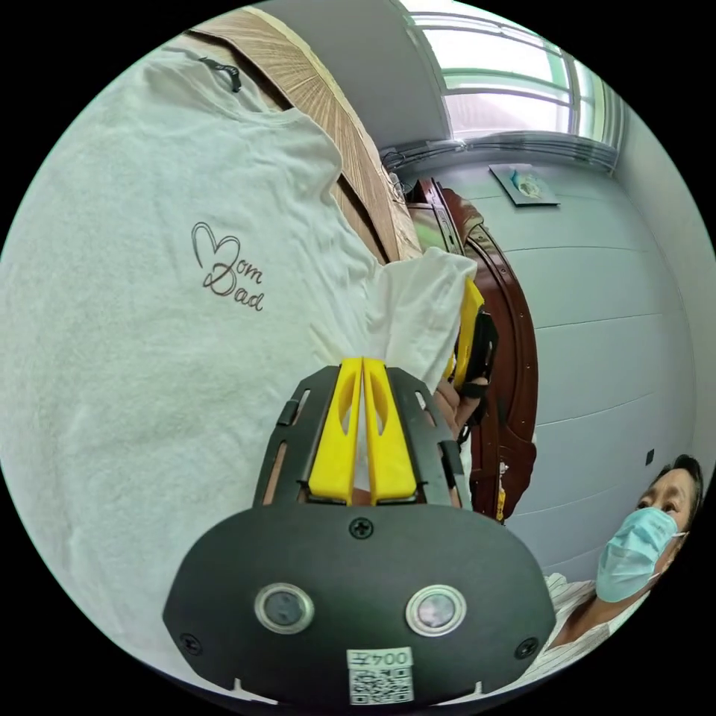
Let me know the depth of the point at column 505, row 466.
A. 76cm
B. 129cm
B.
Guess how far the point at column 406, row 523 is from the lens.
A. 5cm
B. 3cm
A.
Camera-wise, the point at column 208, row 378 or the point at column 511, row 286, which is closer?
A. the point at column 208, row 378
B. the point at column 511, row 286
A.
